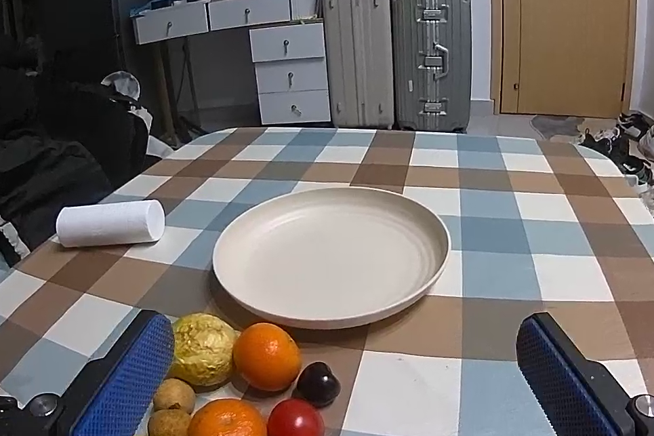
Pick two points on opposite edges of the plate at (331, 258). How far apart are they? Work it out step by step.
Physical span ≈ 19.4 cm
Opposite edges: (213, 257), (446, 257)
Span in the image = 446 − 213 = 233 px
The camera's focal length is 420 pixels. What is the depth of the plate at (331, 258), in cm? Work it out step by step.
Distance = focal length × physical span / span in the image = 420 × 19.4 / 233 = 35.0 cm
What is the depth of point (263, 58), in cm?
183.2
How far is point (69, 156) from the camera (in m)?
0.65
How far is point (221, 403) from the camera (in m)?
0.20
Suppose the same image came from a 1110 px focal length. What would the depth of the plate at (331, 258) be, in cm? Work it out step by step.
Distance = focal length × physical span / span in the image = 1110 × 19.4 / 233 = 92.4 cm
